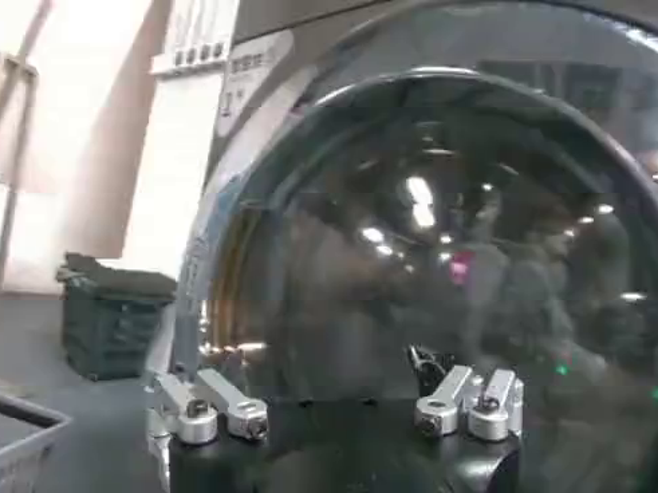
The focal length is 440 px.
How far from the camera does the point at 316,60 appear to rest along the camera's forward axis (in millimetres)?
459

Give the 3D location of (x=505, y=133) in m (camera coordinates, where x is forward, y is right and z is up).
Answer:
(0.397, 0.157, 0.100)

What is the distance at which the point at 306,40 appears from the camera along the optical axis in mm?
484

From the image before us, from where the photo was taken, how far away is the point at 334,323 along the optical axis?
1.658ft

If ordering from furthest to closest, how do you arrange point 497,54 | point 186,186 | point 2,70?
point 186,186
point 2,70
point 497,54

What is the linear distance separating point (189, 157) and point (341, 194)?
1.675 metres

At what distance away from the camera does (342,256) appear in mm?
505

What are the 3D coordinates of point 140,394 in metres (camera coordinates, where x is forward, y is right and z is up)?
(1.575, -0.703, -0.550)

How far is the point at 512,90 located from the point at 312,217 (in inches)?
9.36

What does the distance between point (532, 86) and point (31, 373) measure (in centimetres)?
185.3

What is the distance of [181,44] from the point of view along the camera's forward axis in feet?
6.546

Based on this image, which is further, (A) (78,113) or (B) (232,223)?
(A) (78,113)

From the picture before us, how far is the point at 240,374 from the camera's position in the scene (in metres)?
0.490

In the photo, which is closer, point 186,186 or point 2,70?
point 2,70

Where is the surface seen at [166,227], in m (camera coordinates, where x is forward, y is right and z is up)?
(2.037, -0.771, 0.092)

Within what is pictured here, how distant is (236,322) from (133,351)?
1416 millimetres

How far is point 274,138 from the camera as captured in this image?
0.447 m

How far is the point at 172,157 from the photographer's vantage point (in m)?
2.054

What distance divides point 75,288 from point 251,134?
149.6 centimetres

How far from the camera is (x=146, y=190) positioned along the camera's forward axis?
2.144m

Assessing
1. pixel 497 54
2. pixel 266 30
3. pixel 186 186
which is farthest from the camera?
pixel 186 186

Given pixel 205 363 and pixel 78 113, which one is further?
pixel 78 113

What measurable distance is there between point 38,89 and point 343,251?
4.621 ft
